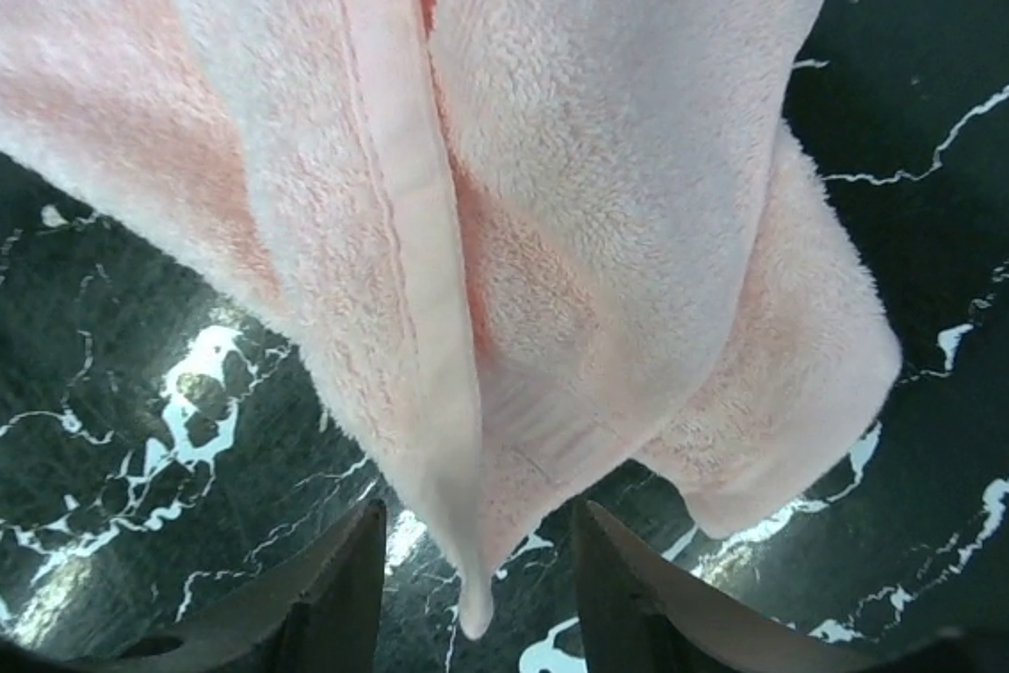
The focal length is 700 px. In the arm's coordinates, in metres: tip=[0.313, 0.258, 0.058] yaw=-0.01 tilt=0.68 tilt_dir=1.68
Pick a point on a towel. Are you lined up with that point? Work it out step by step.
Towel: at (534, 225)
Spot straight below the gripper: (482, 500)
Error right in the image ≈ 0.012 m
Error up in the image ≈ 0.060 m
Image right, in the arm's axes = (cos(yaw), sin(yaw)) = (cos(-0.01), sin(-0.01)) = (1.000, -0.010)
Image up, in the arm's axes = (-sin(yaw), cos(yaw)) = (0.010, 1.000)
Move = error right × image right + error up × image up = 0.012 × (1.000, -0.010) + 0.060 × (0.010, 1.000) = (0.013, 0.060) m
Goal = tip + move = (0.313, 0.258) + (0.013, 0.060) = (0.326, 0.318) m
Length of the move = √(0.013² + 0.060²) = 0.061 m
Lined up (within 0.02 m)? 0.061 ≥ 0.02, so no
